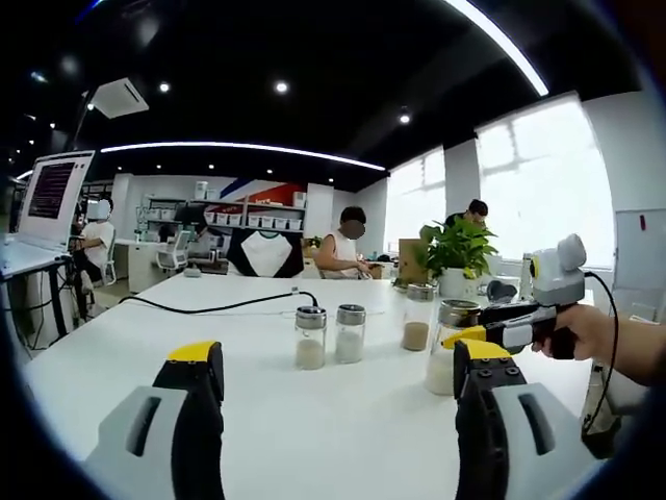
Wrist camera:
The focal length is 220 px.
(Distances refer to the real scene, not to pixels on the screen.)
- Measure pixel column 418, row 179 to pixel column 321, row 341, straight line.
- 3.69 m
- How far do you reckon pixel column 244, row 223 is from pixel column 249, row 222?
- 0.12 m
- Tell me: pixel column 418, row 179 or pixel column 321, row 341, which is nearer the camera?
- Pixel column 321, row 341
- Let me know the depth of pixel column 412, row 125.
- 2.72 m
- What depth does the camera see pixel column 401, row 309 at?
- 0.65 m
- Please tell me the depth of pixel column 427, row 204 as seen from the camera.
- 3.27 m
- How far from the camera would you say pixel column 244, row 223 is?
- 4.52 m
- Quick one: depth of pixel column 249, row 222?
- 4.58 m
